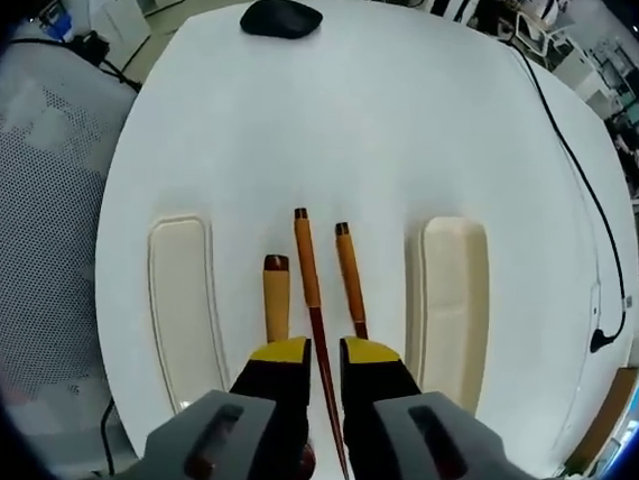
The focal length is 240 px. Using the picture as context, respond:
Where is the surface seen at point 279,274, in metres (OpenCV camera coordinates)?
(-0.024, 0.021, 0.143)

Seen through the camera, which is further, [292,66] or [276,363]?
[292,66]

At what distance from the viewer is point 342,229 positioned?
0.15 m

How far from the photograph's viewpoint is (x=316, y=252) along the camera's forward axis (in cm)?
15.1

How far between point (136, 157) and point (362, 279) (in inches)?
8.72

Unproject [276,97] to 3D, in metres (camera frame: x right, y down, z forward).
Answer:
(-0.037, -0.121, 0.172)

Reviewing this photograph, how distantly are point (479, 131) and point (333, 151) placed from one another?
151 millimetres

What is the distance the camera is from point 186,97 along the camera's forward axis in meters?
0.17

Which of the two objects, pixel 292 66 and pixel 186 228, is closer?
pixel 186 228

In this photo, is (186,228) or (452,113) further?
(452,113)

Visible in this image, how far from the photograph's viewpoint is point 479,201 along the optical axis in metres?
0.16

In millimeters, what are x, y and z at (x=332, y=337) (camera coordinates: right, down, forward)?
(8, 62, 142)

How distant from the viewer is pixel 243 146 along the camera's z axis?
163mm

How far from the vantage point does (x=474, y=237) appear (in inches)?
5.63

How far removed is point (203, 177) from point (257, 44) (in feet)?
0.56

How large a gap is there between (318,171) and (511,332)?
0.691ft

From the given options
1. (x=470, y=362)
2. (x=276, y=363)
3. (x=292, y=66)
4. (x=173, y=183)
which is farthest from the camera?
(x=292, y=66)

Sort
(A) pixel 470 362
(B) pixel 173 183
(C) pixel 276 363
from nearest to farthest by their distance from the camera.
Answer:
1. (C) pixel 276 363
2. (A) pixel 470 362
3. (B) pixel 173 183

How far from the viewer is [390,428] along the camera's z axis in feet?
0.15

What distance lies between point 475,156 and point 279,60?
20.7 cm

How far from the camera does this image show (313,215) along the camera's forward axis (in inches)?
6.10

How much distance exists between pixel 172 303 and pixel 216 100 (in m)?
0.17

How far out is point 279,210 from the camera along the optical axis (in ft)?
0.51
